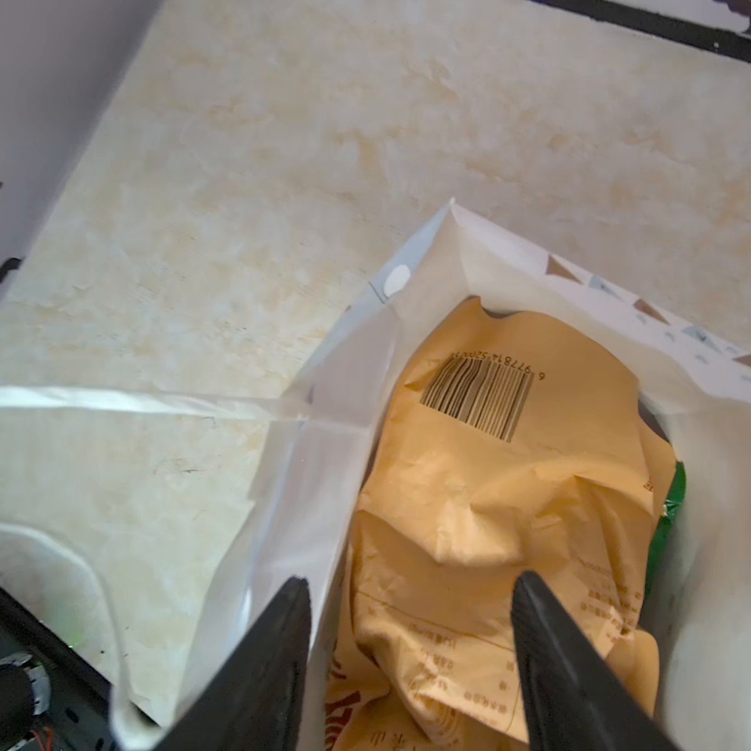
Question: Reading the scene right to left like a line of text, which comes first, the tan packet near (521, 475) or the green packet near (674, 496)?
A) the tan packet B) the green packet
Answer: B) the green packet

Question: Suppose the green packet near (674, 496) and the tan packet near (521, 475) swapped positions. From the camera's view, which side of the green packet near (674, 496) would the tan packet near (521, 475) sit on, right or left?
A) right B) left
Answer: A) right

